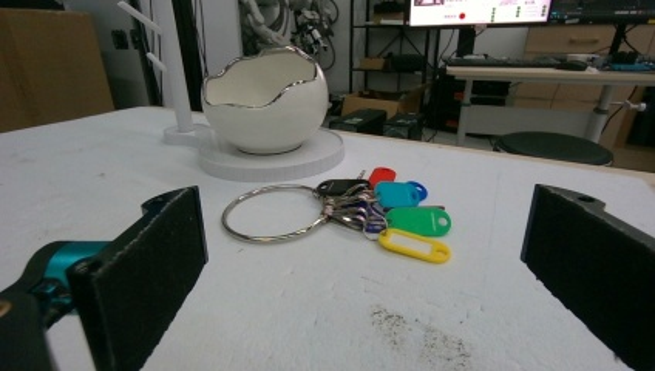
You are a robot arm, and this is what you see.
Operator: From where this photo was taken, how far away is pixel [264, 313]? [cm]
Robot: 17.0 cm.
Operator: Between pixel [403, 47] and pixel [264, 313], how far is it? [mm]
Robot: Roughly 3445 mm.
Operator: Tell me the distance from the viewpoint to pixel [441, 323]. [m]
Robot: 0.162 m from the camera.
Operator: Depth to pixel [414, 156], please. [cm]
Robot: About 38.2 cm from the camera.
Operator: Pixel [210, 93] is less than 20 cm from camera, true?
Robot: no
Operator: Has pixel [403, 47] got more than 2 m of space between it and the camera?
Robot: yes
